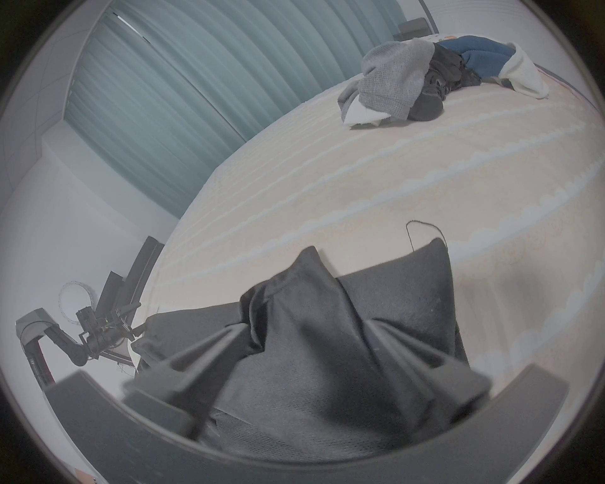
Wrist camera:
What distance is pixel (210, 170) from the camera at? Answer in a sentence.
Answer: The z-distance from the camera to pixel (210, 170) is 155.8 cm.
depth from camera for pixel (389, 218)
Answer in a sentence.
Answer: The scene depth at pixel (389, 218) is 13.2 cm.
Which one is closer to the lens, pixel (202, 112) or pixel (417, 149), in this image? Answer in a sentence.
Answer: Between pixel (202, 112) and pixel (417, 149), the one closer to the camera is pixel (417, 149).
